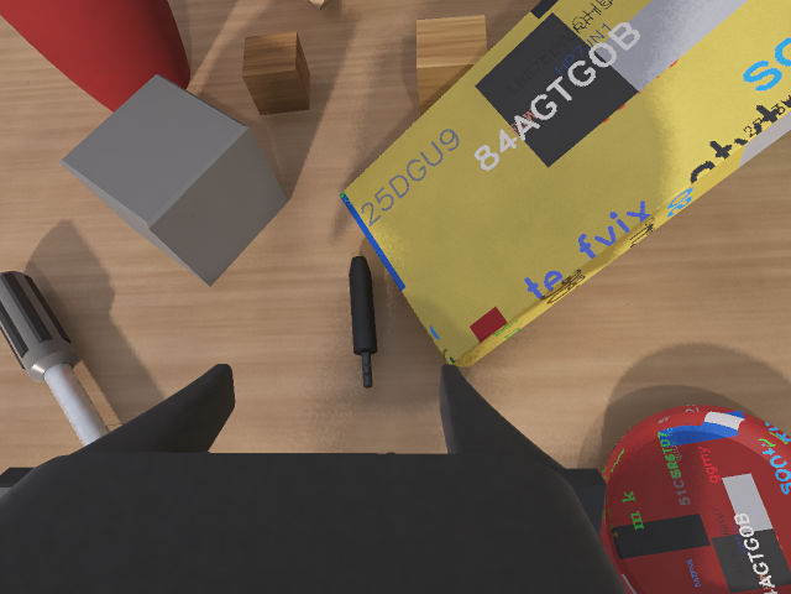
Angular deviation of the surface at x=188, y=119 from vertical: 90 degrees
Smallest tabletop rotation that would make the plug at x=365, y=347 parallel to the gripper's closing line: 84 degrees
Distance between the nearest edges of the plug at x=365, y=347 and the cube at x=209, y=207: 4 cm
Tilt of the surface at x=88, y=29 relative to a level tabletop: 86 degrees
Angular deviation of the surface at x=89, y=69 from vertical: 7 degrees
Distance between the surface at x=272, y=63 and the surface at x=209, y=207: 9 cm
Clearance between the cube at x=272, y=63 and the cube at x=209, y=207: 3 cm
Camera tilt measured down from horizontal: 66 degrees
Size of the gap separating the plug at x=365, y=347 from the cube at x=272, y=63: 9 cm
